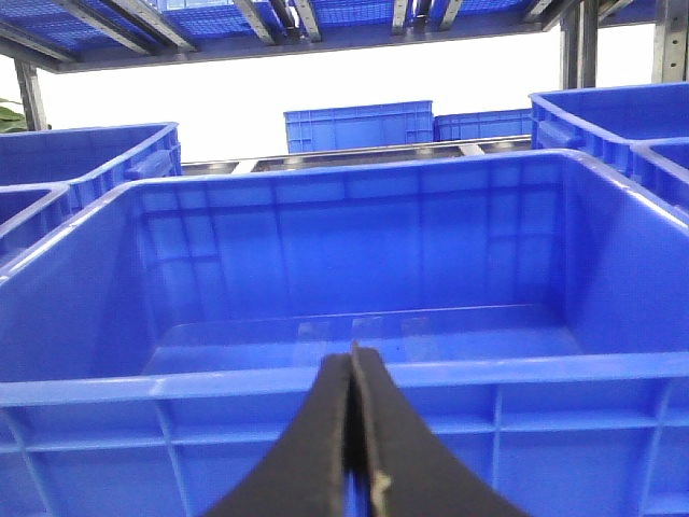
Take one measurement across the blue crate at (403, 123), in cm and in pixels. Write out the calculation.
True size ≈ 42.7 cm
Edges: (287, 132), (432, 121)
Size in the image = √((432 − 287)² + (132 − 121)²) = 145 px
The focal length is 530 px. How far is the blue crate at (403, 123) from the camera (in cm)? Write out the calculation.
Depth = focal length × true size ÷ size in the image = 530 × 42.7 ÷ 145 = 156.1 cm
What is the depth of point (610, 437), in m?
0.222
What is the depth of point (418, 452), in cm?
7.5
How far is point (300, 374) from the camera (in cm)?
22.5
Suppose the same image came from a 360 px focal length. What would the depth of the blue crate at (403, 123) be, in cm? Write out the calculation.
Depth = focal length × true size ÷ size in the image = 360 × 42.7 ÷ 145 = 106.0 cm
